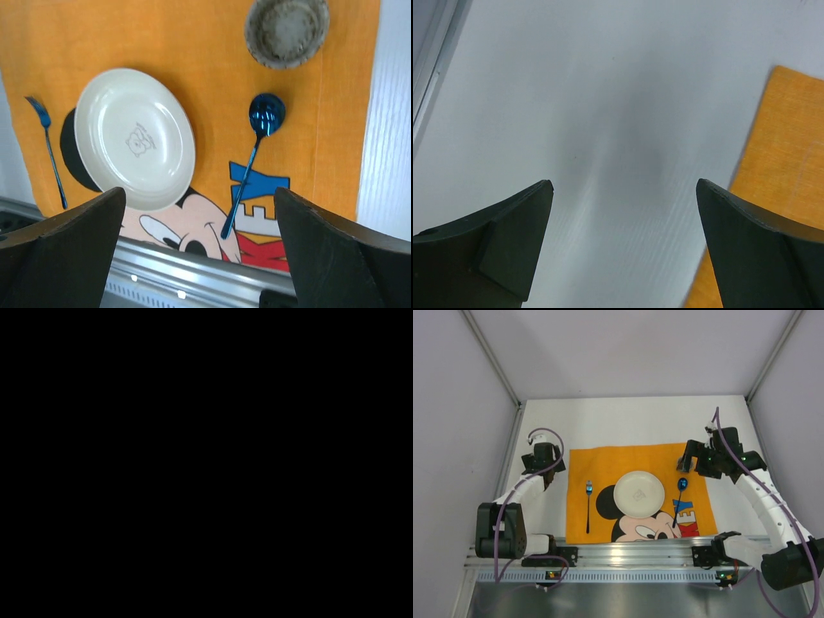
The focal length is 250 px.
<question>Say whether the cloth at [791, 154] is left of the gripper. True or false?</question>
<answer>false</answer>
